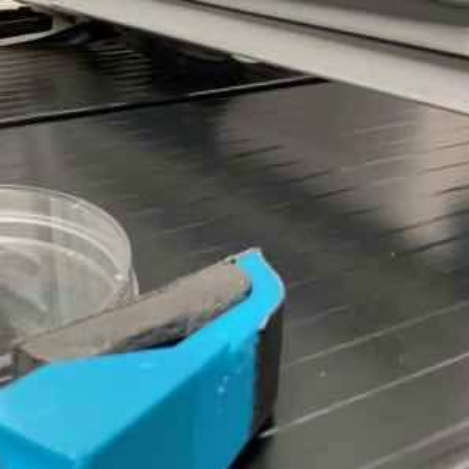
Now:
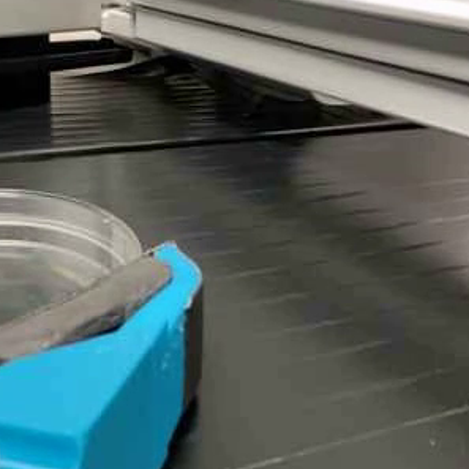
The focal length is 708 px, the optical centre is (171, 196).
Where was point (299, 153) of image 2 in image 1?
[221, 112]
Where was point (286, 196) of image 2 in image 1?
[210, 154]
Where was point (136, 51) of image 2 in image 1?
[56, 18]
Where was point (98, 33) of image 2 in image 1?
[15, 2]
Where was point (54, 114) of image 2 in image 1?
out of view
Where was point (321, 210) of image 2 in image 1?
[237, 166]
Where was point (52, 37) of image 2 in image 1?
out of view
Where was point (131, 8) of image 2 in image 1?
out of view
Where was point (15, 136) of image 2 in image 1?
out of view
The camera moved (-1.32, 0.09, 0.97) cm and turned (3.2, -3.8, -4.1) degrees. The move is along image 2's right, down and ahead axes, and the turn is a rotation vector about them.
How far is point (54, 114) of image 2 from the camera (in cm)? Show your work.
In image 1: out of view, so can't triangulate
Depth: about 40.8 cm
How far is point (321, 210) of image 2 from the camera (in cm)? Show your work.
In image 1: (237, 166)
Lens distortion: small
With the camera's turn undone = (237, 166) rotated by (-3.2, 3.8, 4.1) degrees = (285, 212)
Disparity in x = 285 - 321 = -36 px
Pixels from centre = 285 - 171 = 114 px
Depth = (focal length * move right - pixels from centre * move ahead) / disparity = (708 * (-1.32) - 114 * 0.97) / (-36) = (-934.56 - 110.58) / (-36) = -1045.14 / (-36) = 29.0 cm
